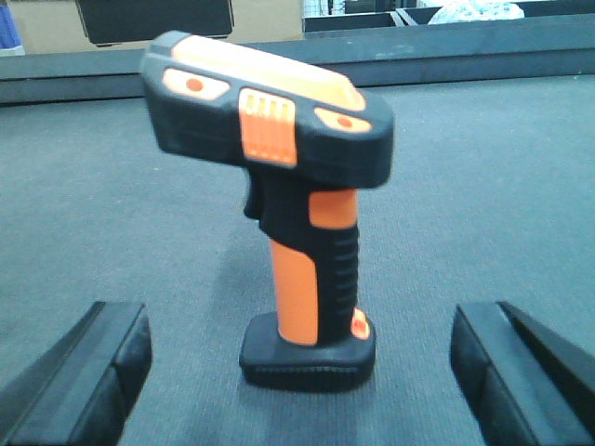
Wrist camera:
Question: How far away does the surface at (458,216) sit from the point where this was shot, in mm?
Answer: 400mm

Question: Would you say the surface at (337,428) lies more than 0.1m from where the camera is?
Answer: Yes

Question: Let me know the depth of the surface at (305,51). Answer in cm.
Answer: 72.5cm

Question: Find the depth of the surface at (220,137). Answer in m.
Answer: 0.172m

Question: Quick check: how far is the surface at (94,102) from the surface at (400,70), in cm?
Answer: 50.1cm

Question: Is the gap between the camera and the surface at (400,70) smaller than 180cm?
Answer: Yes

